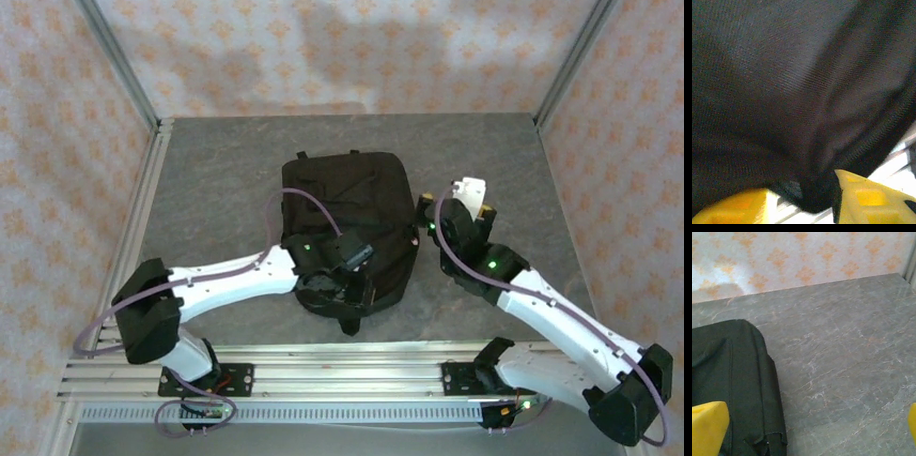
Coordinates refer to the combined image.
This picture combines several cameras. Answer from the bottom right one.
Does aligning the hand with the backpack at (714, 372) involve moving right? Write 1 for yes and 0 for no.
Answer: 0
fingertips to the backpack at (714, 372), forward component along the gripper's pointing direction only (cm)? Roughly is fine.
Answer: 16 centimeters
